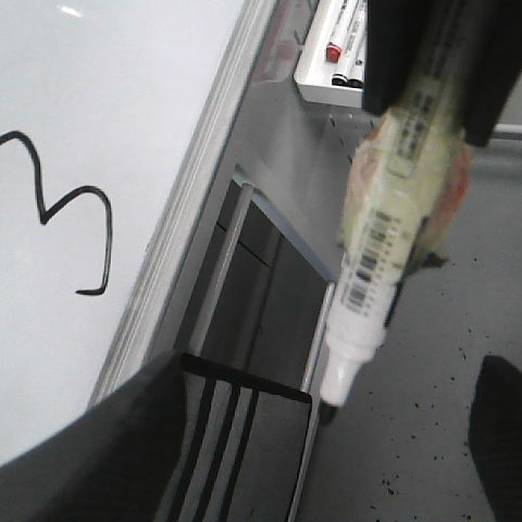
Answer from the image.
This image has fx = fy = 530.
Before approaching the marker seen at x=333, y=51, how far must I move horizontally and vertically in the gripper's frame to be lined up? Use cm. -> right 0.9 and up 6.0
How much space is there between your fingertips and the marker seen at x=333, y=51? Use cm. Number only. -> 42.6
